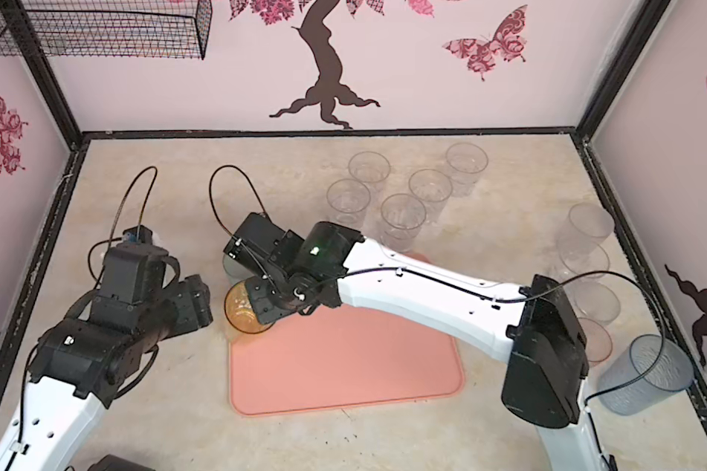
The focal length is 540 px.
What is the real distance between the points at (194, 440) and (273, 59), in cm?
73.0
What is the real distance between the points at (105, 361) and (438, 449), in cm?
55.6
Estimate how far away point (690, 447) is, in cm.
82.1
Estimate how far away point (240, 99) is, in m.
1.207
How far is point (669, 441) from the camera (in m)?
0.824
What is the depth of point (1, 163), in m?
0.996
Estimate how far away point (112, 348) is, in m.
0.504
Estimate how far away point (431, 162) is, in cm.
118.7
